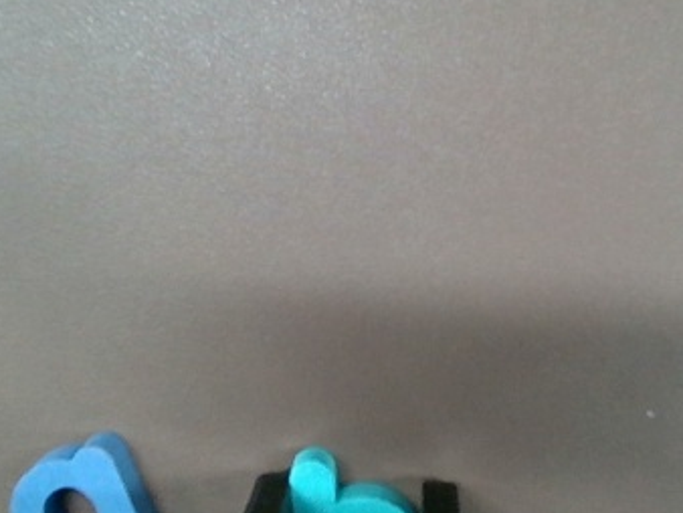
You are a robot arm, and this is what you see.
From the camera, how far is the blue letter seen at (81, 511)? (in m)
Approximately 0.162 metres.

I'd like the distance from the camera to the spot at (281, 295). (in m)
The camera is 0.157 metres from the spot at (281, 295).

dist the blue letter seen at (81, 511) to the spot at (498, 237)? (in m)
About 0.100 metres.

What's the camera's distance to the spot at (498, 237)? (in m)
Estimated at 0.153 metres.

